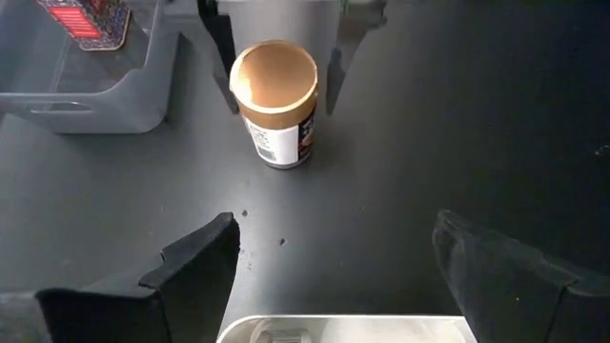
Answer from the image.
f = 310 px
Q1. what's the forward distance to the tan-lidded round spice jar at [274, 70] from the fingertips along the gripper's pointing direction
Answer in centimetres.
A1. ~11.5cm.

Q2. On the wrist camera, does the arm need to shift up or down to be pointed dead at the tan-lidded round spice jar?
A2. Up.

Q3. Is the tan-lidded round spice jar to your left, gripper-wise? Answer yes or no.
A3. Yes.

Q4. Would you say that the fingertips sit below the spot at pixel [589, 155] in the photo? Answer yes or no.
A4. Yes.

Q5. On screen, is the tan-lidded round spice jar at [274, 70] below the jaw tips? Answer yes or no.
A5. No.

